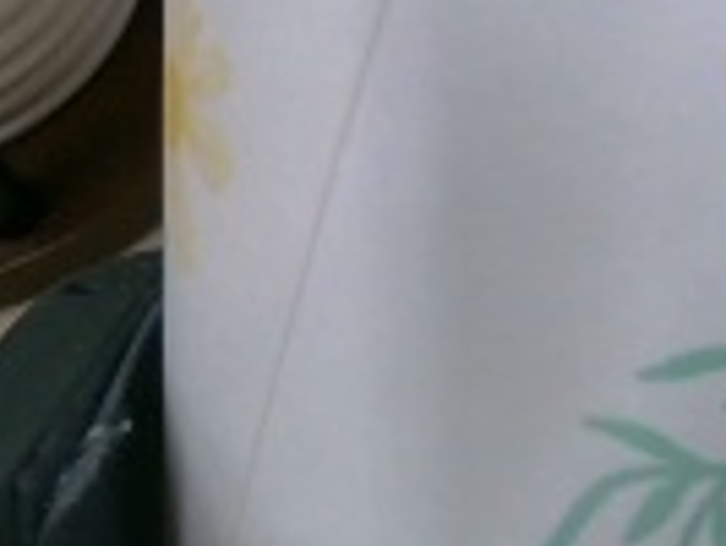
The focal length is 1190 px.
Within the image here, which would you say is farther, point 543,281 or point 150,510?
point 150,510

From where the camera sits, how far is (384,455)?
0.057m

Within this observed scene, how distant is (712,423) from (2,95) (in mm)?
124

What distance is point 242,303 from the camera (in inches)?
2.40

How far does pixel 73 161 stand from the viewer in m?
0.163

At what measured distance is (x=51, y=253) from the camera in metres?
0.164

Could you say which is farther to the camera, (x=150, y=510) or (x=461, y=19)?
(x=150, y=510)

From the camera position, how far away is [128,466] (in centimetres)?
7.3

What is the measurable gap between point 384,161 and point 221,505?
0.024 m

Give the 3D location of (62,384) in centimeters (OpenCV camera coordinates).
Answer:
(-1.8, 0.7, 7.3)

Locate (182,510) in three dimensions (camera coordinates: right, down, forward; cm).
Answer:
(-1.1, 1.4, 7.2)

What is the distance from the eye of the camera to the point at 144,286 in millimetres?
85

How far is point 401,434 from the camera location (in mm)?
56

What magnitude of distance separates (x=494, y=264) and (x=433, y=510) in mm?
13

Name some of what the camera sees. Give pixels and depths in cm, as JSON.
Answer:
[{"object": "white paper cup", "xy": [603, 226], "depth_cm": 5.1}]

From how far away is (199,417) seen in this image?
0.067 metres

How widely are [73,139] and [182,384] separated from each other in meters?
0.102
